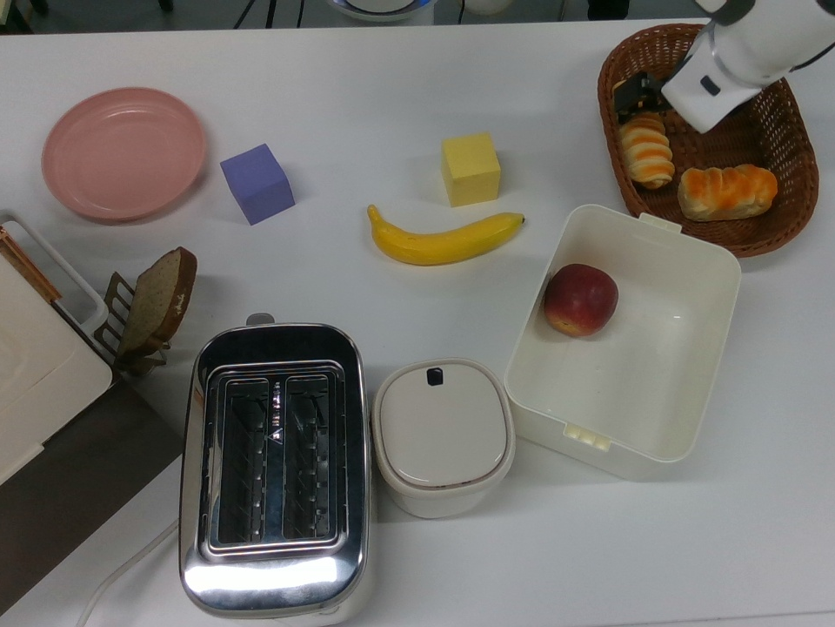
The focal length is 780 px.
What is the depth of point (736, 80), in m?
0.756
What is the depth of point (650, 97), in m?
0.900
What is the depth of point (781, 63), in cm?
70.4
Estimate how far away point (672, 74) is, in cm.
85.1
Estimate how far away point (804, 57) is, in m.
0.692
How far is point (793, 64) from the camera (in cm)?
70.5
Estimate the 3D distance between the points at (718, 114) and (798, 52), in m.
0.099
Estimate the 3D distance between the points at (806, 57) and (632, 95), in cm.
21.5
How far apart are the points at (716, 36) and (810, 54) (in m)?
0.097
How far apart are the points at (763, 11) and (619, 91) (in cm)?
24.3
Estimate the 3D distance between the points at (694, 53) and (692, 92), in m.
0.041
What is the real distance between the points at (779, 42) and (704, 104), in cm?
9.8
